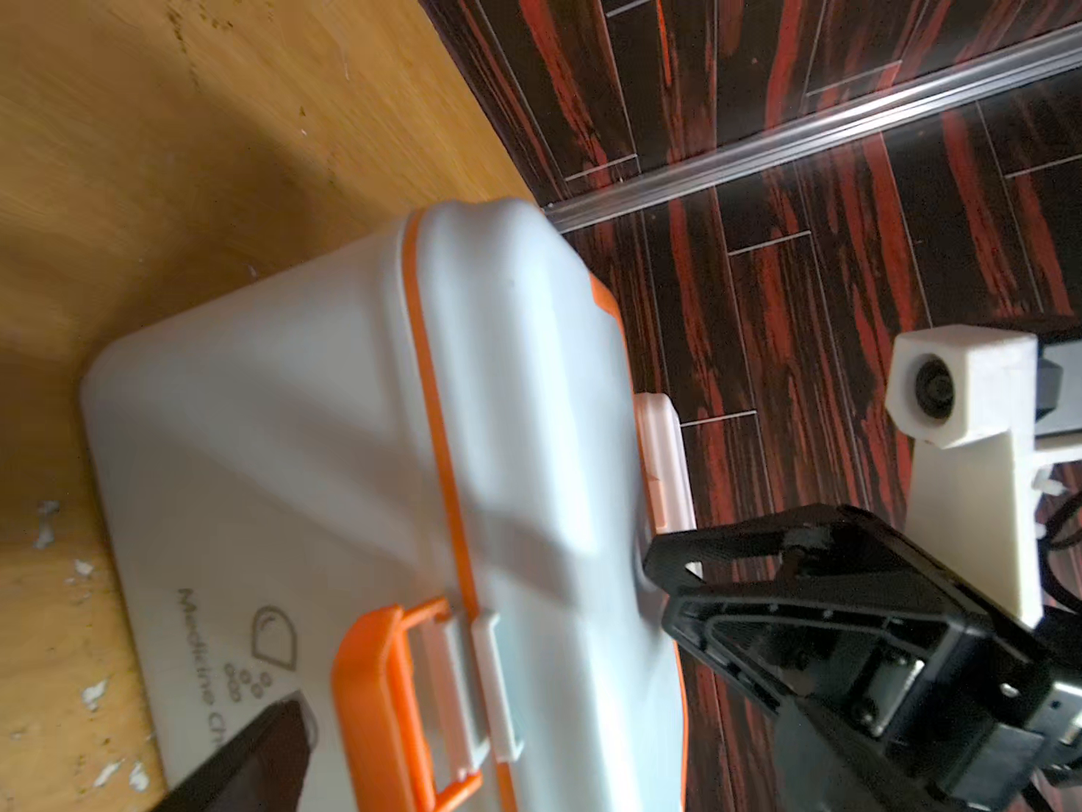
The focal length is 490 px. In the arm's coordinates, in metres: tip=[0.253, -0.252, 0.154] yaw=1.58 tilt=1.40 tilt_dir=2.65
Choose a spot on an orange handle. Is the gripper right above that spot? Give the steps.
Orange handle: at (361, 685)
Where the gripper would land: (41, 746)
Error right in the image ≈ -0.019 m, ignoring height (the point only appears right of the landing spot because of the viewpoint)
Error up in the image ≈ 0.005 m
Image right, in the arm's axes = (cos(yaw), sin(yaw)) = (cos(1.58), sin(1.58)) = (-0.009, 1.000)
Image up, in the arm's axes = (-sin(yaw), cos(yaw)) = (-1.000, -0.009)
Move = error right × image right + error up × image up = -0.019 × (-0.009, 1.000) + 0.005 × (-1.000, -0.009) = (-0.005, -0.019) m
Target = tip + move = (0.253, -0.252) + (-0.005, -0.019) = (0.248, -0.271) m
Distance to move = √((-0.005)² + (-0.019)²) = 0.01965 m
Lined up (within 0.02 m)? 0.01965 < 0.02, so yes
